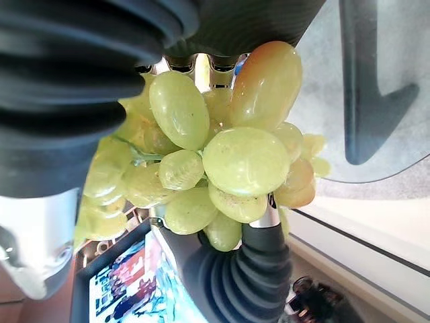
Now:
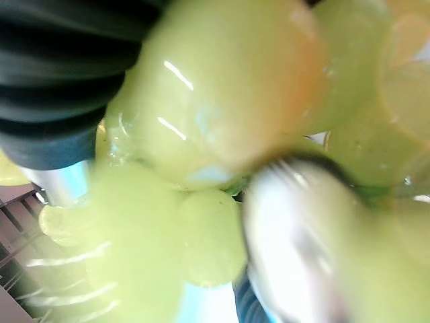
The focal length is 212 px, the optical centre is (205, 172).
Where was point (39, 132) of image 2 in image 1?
on the gripper
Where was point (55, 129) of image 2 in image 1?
on the gripper
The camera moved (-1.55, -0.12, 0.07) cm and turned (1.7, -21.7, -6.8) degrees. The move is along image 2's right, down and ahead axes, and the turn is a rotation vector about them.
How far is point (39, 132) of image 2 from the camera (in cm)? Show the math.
Match in image 1: it moves with the camera, so can't triangulate
Estimated depth ~ 6.1 cm
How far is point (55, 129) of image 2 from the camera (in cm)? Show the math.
Match in image 1: it moves with the camera, so can't triangulate
Estimated depth ~ 6.3 cm
